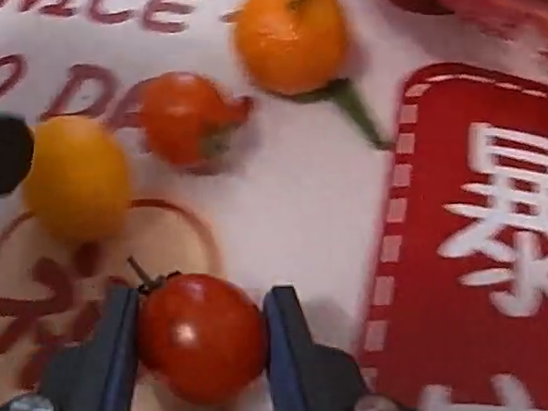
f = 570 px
(1) If the yellow-orange fruit at <76, 178> slid into the leafy mandarin at <291, 38>, which way would the leafy mandarin at <291, 38> get knocked from the camera's view, right or left?
Solution: right
(2) Would a gripper moving from the yellow-orange fruit at <76, 178> to the small red tomato at <203, 338> need to go rightward in the frame?
Solution: yes
(3) When the small red tomato at <203, 338> is pulled away from the leafy mandarin at <291, 38>, which side of the small red tomato at <203, 338> goes first, right or left?
Solution: left
